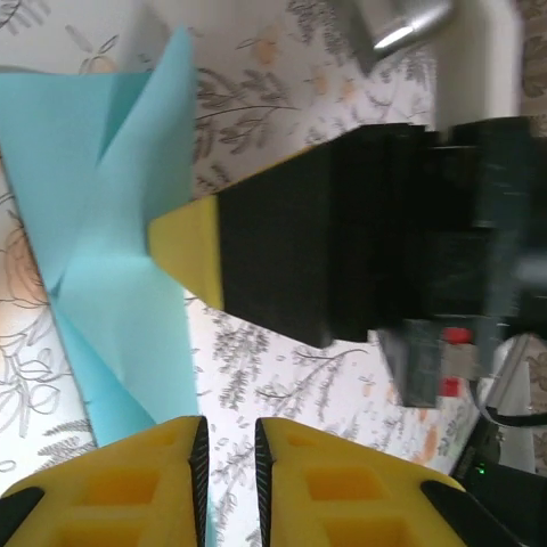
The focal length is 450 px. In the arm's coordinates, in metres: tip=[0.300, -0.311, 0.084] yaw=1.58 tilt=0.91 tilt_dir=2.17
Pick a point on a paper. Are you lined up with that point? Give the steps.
Paper: pixel (97, 145)
Spot straight below the gripper: (76, 385)
Offset right in the image ≈ 0.008 m
Offset up in the image ≈ 0.077 m
Image right, in the arm's axes = (cos(yaw), sin(yaw)) = (cos(1.58), sin(1.58)) = (-0.009, 1.000)
Image up, in the arm's axes = (-sin(yaw), cos(yaw)) = (-1.000, -0.009)
Move = offset right × image right + offset up × image up = 0.008 × (-0.009, 1.000) + 0.077 × (-1.000, -0.009) = (-0.077, 0.007) m
New position = tip + move = (0.300, -0.311) + (-0.077, 0.007) = (0.223, -0.304) m
Distance to move = √((-0.077)² + 0.007²) = 0.077 m
Lined up (within 0.02 m)? 0.077 ≥ 0.02, so no
